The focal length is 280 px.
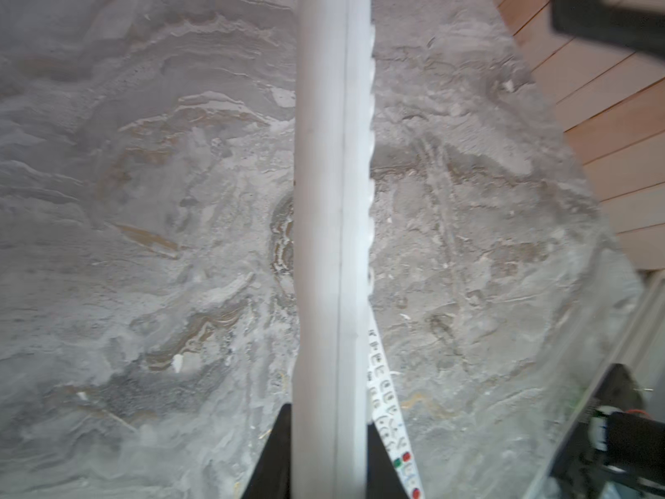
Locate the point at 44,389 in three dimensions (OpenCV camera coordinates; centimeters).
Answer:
(-19.9, 9.0, 18.1)

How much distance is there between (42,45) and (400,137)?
337 mm

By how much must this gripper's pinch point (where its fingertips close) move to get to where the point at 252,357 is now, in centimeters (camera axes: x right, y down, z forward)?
(-6.4, 3.3, 14.2)

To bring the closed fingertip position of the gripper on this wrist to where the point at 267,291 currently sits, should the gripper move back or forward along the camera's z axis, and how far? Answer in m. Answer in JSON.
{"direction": "forward", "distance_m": 0.157}

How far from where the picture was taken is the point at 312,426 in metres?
0.060

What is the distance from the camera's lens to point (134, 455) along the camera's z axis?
0.193 metres

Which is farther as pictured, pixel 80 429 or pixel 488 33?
pixel 488 33

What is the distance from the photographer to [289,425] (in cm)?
8.0

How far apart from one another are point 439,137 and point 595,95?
1.078 ft

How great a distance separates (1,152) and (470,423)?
47.6cm

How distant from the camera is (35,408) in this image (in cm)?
17.7

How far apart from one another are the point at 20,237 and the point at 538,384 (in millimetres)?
535

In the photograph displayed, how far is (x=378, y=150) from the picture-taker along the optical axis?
0.326 metres

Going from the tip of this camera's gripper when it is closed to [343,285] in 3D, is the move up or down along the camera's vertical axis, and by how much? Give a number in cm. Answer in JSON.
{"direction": "up", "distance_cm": 4.6}

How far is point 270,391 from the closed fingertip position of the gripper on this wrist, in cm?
16.2

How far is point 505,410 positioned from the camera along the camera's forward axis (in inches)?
12.93

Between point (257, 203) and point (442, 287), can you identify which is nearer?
point (257, 203)

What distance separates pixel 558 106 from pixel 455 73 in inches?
10.10

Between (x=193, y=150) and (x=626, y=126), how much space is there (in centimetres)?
64.0

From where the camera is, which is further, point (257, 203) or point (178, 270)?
point (257, 203)

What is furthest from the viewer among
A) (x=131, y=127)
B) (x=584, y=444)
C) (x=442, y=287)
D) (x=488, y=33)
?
(x=488, y=33)

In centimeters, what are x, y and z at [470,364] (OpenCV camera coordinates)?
(15.6, 12.3, 32.1)

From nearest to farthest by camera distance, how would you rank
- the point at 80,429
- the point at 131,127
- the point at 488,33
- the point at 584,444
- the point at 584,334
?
the point at 80,429
the point at 131,127
the point at 584,444
the point at 584,334
the point at 488,33

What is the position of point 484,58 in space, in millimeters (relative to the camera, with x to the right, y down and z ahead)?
(224, -263, 431)

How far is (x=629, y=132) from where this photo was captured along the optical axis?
0.470m

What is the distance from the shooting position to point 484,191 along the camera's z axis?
38.0 centimetres

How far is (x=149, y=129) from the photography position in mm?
237
